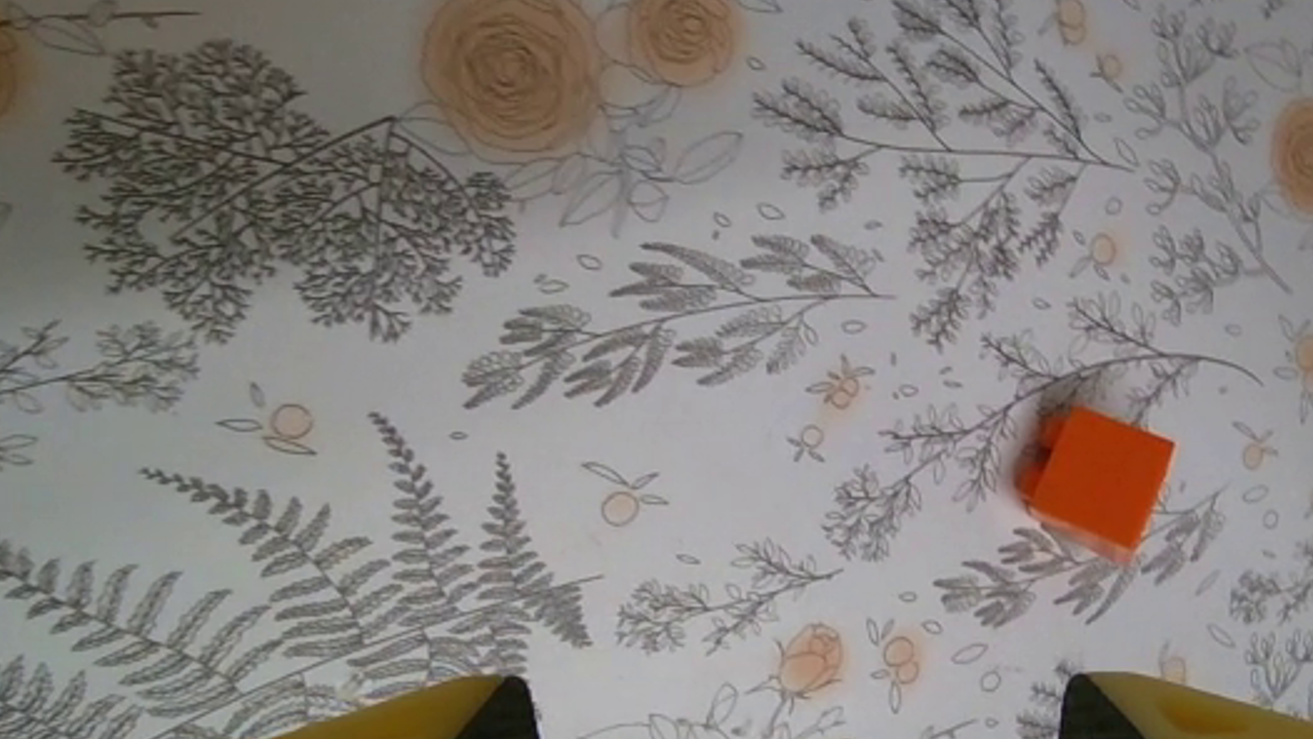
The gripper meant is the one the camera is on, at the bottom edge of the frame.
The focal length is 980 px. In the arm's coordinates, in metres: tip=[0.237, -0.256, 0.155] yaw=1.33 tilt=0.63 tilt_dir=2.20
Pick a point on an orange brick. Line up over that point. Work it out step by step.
Orange brick: pixel (1097, 485)
Where the gripper would land: (530, 529)
Error right in the image ~ 0.145 m
Error up in the image ~ 0.004 m
Image right, in the arm's axes = (cos(yaw), sin(yaw)) = (cos(1.33), sin(1.33)) = (0.238, 0.971)
Image up, in the arm's axes = (-sin(yaw), cos(yaw)) = (-0.971, 0.238)
Move = error right * image right + error up * image up = 0.145 * (0.238, 0.971) + 0.004 * (-0.971, 0.238) = (0.031, 0.142) m
New position = tip + move = (0.237, -0.256) + (0.031, 0.142) = (0.268, -0.114) m
Distance to move = sqrt(0.031**2 + 0.142**2) = 0.145 m
Lined up to begin with (within 0.02 m)? 0.145 >= 0.02, so no
